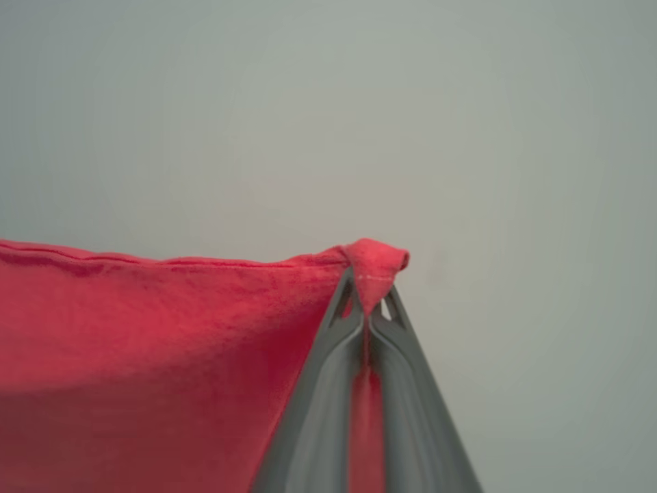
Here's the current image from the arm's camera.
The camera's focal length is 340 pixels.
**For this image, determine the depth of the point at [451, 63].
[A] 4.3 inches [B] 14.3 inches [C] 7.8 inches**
[B]

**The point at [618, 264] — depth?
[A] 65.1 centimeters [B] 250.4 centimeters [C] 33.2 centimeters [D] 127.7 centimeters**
[C]

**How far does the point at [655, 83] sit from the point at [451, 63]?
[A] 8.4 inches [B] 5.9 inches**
[A]

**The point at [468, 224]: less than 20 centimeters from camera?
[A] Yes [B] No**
[B]

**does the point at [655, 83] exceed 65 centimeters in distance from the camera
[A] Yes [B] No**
[B]

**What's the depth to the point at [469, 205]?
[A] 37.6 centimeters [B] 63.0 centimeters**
[A]

